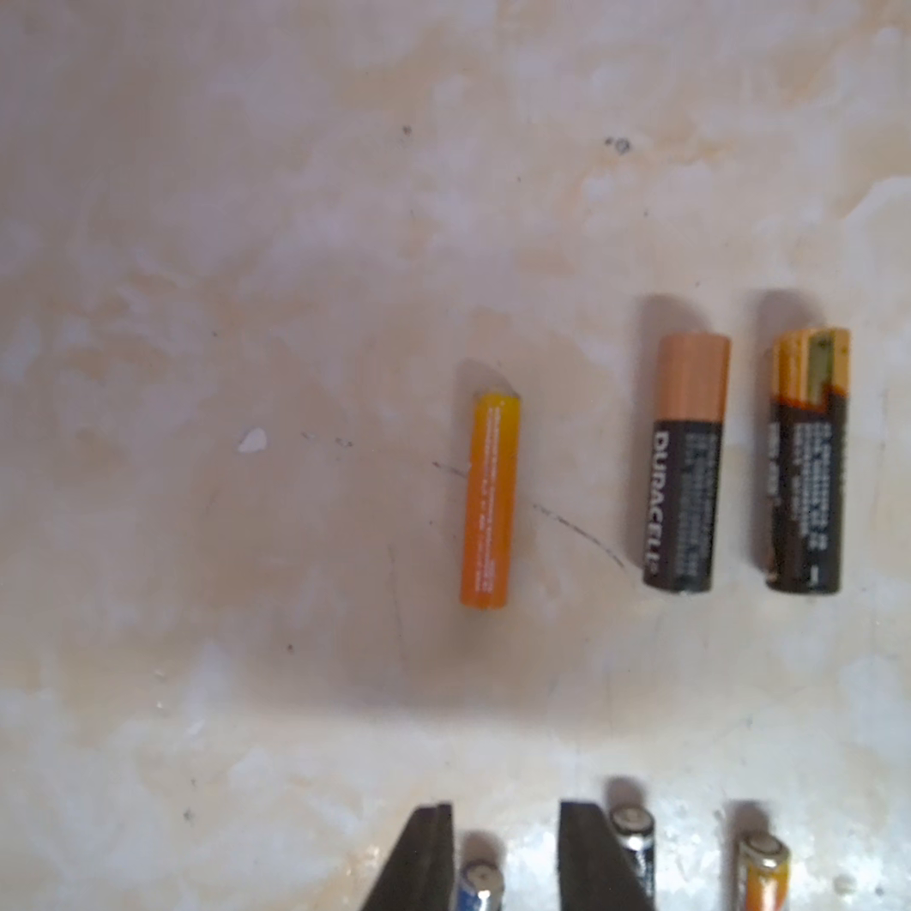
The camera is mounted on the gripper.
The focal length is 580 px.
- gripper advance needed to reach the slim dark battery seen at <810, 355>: 5.1 centimeters
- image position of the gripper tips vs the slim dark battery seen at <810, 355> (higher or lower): lower
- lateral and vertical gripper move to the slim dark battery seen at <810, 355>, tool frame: right 6.1 centimeters and up 6.2 centimeters
